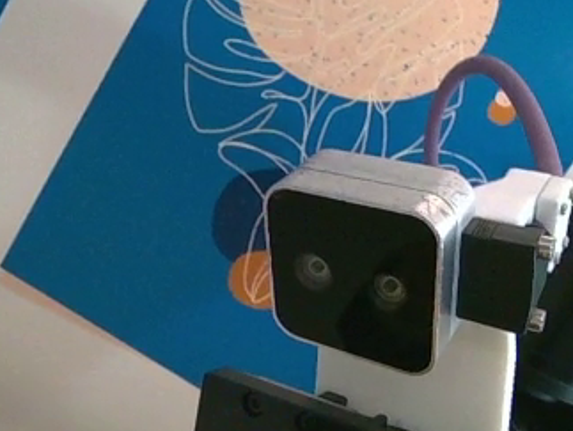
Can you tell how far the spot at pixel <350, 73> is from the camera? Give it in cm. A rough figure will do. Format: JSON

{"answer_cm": 65}

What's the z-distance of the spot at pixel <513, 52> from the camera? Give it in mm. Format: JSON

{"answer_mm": 638}

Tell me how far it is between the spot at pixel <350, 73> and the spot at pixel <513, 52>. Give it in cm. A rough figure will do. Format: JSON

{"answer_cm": 15}

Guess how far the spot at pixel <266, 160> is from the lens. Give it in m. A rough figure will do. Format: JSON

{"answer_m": 0.67}

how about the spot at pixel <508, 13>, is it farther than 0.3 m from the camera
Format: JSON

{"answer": true}

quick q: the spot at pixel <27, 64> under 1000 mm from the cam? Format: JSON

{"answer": true}

